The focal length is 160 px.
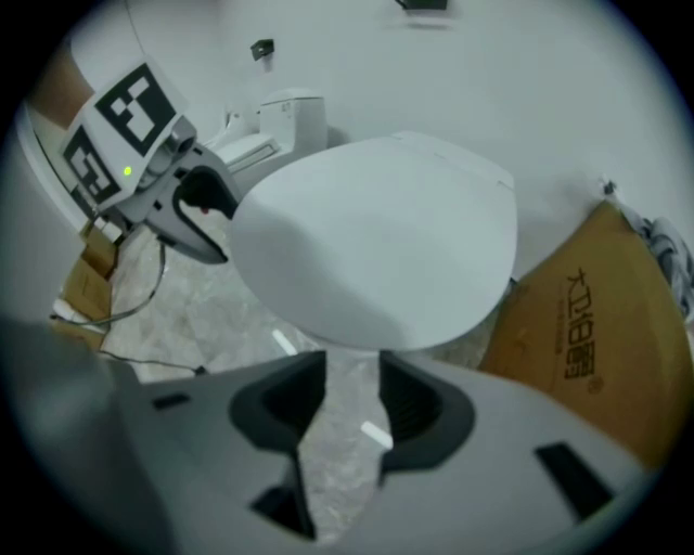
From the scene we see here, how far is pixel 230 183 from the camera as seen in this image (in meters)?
0.151

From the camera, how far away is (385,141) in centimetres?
35.3

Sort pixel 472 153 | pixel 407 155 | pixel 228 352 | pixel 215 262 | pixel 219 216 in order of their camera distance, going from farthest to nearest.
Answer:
pixel 219 216, pixel 228 352, pixel 472 153, pixel 407 155, pixel 215 262

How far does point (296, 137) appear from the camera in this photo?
0.588m

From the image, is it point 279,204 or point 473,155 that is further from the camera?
point 473,155

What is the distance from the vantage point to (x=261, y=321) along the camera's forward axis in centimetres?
60.0

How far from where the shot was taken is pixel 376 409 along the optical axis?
0.444 m

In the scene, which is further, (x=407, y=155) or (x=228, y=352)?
(x=228, y=352)

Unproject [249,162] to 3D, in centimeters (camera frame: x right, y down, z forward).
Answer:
(-41.4, -45.0, 52.7)

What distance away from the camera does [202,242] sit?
12.3cm

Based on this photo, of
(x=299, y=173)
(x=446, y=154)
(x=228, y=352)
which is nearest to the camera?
(x=299, y=173)

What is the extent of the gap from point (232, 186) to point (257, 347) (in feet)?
1.951

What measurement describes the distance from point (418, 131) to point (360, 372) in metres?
0.975

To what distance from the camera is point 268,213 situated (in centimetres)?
16.7

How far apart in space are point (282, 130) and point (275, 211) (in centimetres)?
79.9

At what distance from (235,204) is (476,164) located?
54.1 cm

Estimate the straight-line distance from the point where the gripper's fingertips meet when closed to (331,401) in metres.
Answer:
0.520

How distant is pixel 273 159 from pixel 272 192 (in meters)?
0.610

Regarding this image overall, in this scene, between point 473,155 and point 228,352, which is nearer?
point 473,155

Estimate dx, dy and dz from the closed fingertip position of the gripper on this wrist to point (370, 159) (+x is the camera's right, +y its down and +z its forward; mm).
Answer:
(41, -255, 152)

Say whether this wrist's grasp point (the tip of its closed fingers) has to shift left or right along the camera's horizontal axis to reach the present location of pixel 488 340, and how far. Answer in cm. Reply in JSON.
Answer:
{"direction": "right", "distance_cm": 60.3}

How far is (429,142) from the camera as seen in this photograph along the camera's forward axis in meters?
0.392

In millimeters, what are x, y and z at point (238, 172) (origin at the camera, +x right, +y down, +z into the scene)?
(-457, -401, 519)

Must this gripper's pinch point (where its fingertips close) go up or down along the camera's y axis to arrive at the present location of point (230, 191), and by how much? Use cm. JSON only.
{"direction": "up", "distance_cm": 14.7}

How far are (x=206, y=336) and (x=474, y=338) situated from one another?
1156mm

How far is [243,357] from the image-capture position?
52.2 centimetres

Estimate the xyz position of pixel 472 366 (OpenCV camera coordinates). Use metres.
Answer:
(0.482, 0.379, 0.507)
